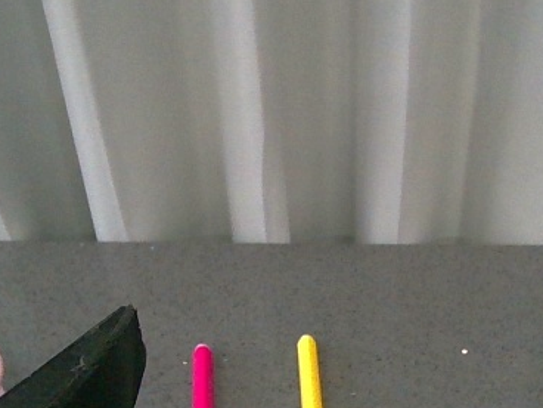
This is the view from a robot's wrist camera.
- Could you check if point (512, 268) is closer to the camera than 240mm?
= no
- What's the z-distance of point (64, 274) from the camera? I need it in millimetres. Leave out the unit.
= 634
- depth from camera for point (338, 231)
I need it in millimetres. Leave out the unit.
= 704
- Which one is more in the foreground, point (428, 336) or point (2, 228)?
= point (428, 336)
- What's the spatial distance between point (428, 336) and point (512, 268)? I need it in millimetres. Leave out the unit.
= 146
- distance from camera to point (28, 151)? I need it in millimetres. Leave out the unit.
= 673
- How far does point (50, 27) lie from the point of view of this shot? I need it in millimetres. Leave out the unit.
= 550
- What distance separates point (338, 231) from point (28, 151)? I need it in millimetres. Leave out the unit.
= 361
